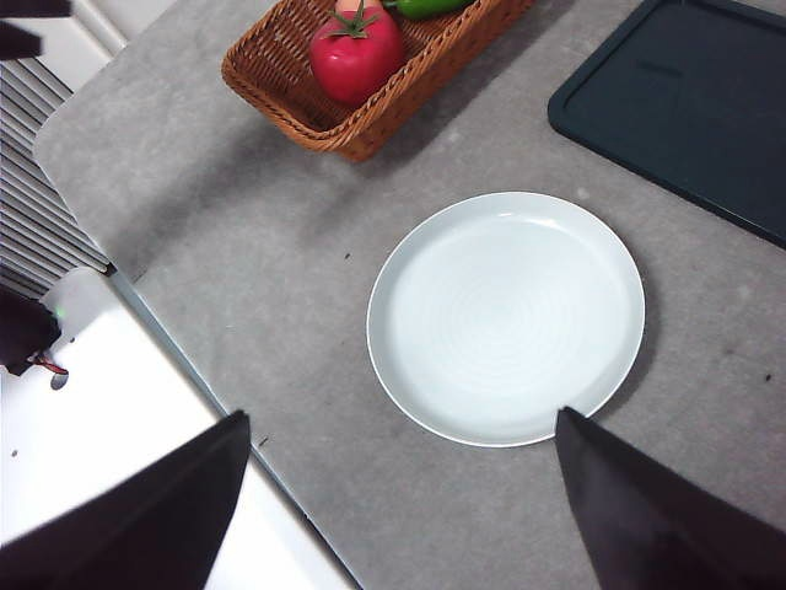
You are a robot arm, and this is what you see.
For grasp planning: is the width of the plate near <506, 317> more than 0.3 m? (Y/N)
N
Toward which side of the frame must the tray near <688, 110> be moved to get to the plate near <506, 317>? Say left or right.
left
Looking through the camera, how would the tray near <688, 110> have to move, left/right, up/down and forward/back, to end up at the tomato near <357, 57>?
left 0.245 m / up 0.065 m / forward 0.062 m
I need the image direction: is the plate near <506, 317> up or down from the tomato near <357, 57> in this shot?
down
